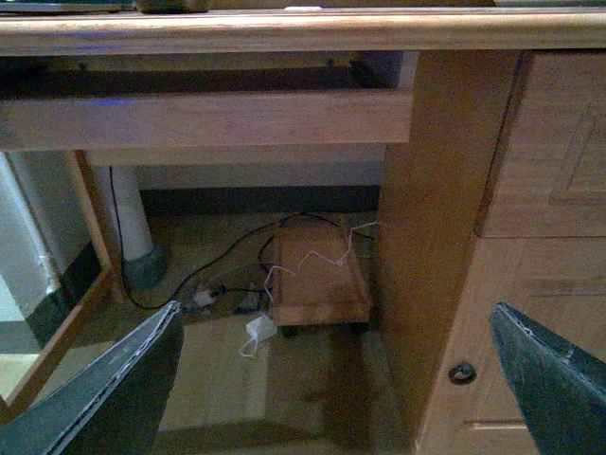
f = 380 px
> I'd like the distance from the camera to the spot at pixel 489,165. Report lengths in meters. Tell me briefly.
The camera is separated from the spot at pixel 489,165 by 0.408 m.
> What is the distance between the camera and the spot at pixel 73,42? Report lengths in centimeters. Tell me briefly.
The distance from the camera to the spot at pixel 73,42 is 30.0 cm.
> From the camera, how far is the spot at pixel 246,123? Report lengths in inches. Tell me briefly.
The z-distance from the camera to the spot at pixel 246,123 is 14.0 in.
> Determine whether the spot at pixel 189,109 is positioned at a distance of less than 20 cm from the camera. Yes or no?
no
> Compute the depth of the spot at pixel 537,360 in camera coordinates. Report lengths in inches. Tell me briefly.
The spot at pixel 537,360 has a depth from the camera of 3.3 in.
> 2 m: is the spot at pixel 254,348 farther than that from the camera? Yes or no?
no
